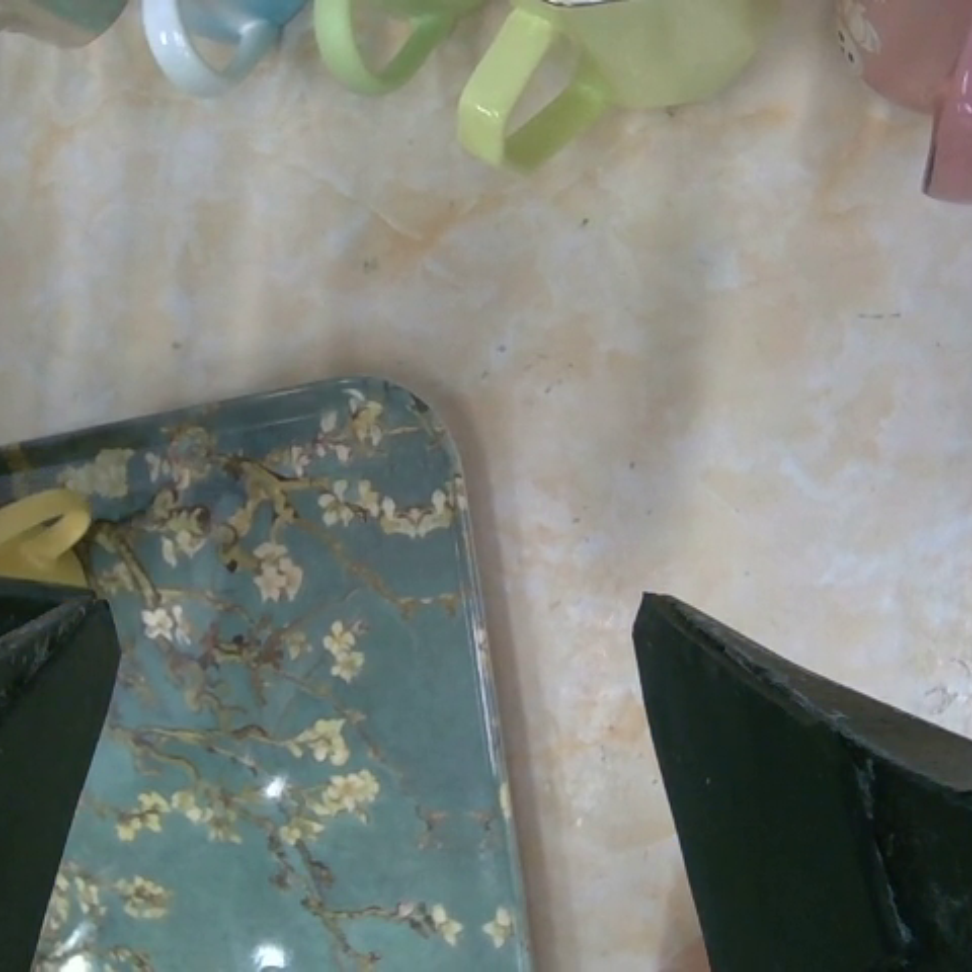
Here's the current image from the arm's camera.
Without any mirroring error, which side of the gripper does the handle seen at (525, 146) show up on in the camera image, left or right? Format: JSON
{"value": "right"}
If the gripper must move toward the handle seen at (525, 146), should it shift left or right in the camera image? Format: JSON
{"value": "right"}
